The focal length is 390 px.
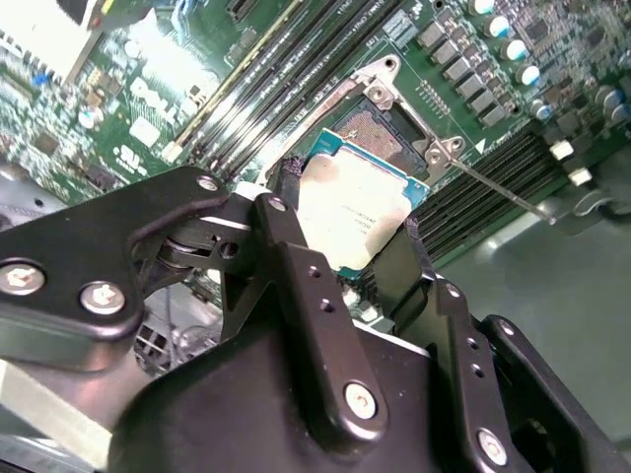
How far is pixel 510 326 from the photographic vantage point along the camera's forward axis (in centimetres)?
11.5

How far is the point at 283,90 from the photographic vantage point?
193mm

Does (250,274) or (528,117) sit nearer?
(250,274)

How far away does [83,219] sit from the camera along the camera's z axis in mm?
73

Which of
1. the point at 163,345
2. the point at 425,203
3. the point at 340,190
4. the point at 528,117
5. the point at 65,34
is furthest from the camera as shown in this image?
the point at 163,345

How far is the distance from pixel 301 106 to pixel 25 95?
0.472 feet

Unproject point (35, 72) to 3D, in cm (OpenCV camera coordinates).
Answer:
(-14.0, -8.2, 19.4)

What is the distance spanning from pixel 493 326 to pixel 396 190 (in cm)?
5.7

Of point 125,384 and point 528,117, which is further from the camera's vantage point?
point 528,117

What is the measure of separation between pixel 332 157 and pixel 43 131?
174 mm

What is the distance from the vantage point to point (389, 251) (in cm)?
15.1

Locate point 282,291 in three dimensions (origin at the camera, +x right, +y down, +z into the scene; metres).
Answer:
(-0.007, 0.012, 0.081)

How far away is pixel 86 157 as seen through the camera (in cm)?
21.9

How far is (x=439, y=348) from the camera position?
0.310ft

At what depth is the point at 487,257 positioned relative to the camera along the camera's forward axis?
9.23 inches

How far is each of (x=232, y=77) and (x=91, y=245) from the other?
0.146 meters

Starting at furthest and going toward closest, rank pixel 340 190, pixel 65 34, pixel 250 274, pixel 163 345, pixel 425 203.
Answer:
pixel 163 345, pixel 425 203, pixel 65 34, pixel 340 190, pixel 250 274

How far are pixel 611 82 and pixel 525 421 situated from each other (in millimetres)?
179

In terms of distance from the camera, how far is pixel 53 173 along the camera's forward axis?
0.738 feet

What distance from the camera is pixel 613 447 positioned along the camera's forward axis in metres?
0.085

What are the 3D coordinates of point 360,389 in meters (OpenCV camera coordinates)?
(0.007, 0.025, 0.063)

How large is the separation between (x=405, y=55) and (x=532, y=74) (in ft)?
0.196

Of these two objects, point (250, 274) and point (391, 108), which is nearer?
point (250, 274)
